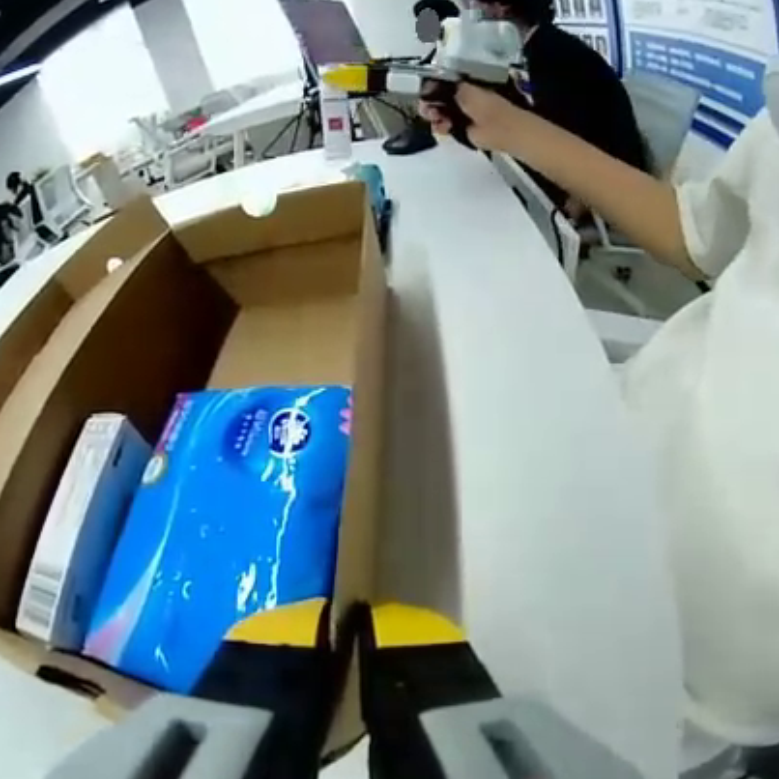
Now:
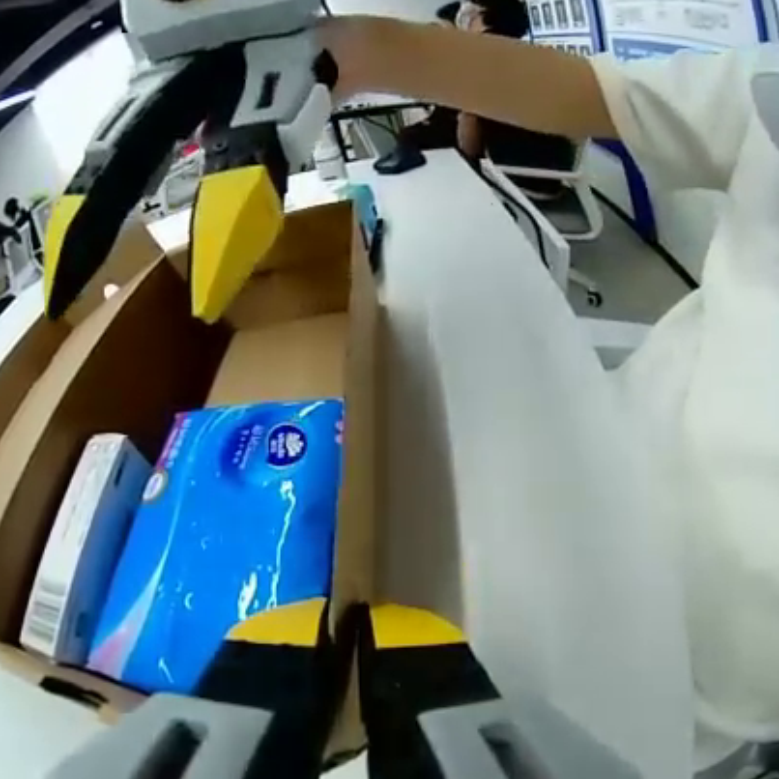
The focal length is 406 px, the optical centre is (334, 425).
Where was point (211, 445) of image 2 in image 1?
[213, 429]
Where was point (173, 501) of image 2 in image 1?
[172, 486]
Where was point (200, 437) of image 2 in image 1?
[201, 420]
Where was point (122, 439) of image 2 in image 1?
[122, 420]
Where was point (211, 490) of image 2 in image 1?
[212, 475]
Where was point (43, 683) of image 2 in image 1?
[39, 672]
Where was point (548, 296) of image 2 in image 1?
[557, 287]
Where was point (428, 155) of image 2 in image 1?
[438, 137]
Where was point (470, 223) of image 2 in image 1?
[481, 209]
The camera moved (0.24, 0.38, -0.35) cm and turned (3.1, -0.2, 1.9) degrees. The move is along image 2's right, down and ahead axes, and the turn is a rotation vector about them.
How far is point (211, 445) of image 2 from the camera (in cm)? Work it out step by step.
In image 1: (213, 429)
Lens distortion: small
Corrected for the turn = (213, 429) rotated by (-3.1, 0.2, -1.9) degrees = (215, 455)
Parallax in y = 455 - 445 = 10 px
Pixels from centre = 455 - 425 = 30 px
Depth = (focal length · move down - pixels from centre · move ahead) / parallax = (406 · 0.38 - 30 · (-0.35)) / 10 = (154.28 - (-10.5)) / 10 = 164.78 / 10 = 16.5 cm
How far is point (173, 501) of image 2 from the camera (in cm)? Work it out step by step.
In image 1: (172, 486)
Lens distortion: too large to triangulate
Estimated depth ≈ 15.7 cm
